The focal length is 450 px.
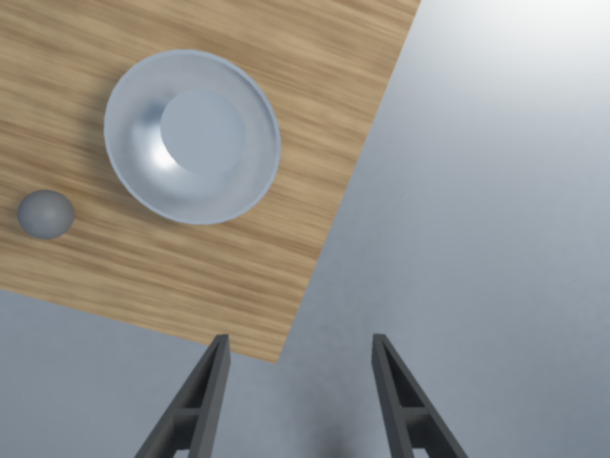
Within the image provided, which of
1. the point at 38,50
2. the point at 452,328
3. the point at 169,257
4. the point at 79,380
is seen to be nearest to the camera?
the point at 38,50

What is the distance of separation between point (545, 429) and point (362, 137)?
0.409 m

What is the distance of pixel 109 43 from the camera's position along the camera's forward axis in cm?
34.9

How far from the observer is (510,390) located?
49.4cm

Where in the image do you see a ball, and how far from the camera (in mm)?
(45, 214), 367 mm

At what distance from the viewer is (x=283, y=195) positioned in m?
0.400

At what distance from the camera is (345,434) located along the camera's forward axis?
0.523 meters

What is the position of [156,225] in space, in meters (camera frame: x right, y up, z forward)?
(-0.137, 0.003, 0.413)

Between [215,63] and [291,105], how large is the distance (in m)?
0.071

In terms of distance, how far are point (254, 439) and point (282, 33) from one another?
43.9cm

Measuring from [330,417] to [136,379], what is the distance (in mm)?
220

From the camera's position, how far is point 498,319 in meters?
0.456

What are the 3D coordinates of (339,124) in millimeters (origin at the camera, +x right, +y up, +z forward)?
(29, 87, 374)

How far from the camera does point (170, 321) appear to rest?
45.6 cm

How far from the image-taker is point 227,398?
50.1cm

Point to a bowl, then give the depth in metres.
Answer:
(192, 136), 0.375 metres

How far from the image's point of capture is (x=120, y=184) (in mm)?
397

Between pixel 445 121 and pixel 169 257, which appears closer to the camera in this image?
pixel 445 121

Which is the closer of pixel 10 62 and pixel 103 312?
pixel 10 62
